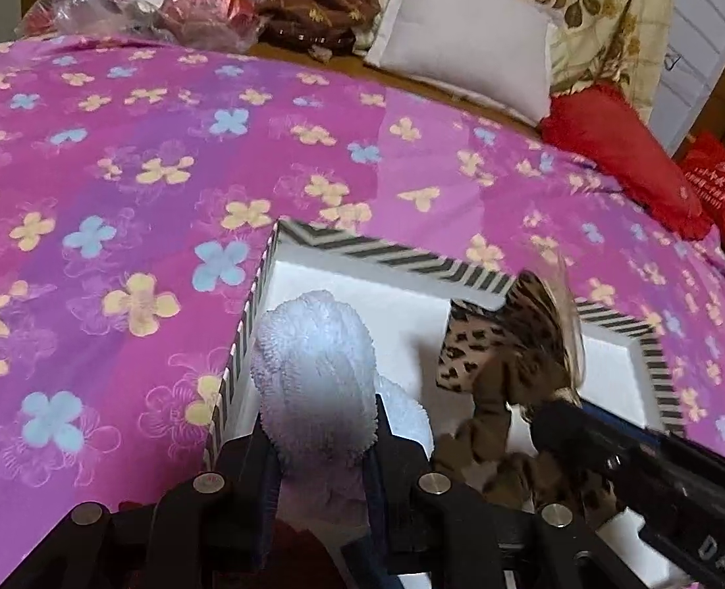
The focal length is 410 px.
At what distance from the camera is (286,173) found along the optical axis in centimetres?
32.9

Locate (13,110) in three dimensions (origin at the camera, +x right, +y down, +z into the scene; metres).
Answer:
(-0.375, -0.209, 0.284)

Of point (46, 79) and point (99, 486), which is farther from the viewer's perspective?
point (46, 79)

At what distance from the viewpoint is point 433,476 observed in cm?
8.1

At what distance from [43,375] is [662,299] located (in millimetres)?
607

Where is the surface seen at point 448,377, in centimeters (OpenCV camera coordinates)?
(4.3, 4.1, 19.6)

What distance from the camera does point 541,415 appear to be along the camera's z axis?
142mm

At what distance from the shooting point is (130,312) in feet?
0.651

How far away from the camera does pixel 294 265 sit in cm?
25.8

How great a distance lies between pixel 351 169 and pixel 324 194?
2.10 inches

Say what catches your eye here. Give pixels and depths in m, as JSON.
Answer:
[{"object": "pink flowered bedspread", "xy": [61, 190], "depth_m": 0.246}, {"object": "white pillow", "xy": [463, 39], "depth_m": 0.672}, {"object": "fluffy white scrunchie", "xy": [318, 368], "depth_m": 0.096}, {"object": "red cushion", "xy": [621, 151], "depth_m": 0.622}]

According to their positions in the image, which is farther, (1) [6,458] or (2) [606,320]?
(2) [606,320]

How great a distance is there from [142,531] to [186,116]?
1.279 ft

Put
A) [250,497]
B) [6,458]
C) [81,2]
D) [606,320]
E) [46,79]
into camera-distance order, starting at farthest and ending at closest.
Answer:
[81,2]
[46,79]
[606,320]
[6,458]
[250,497]

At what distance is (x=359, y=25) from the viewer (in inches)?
25.42

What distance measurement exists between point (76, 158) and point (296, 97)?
259 millimetres

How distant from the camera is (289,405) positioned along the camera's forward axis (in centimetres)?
9.0

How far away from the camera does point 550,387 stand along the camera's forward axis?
151 millimetres
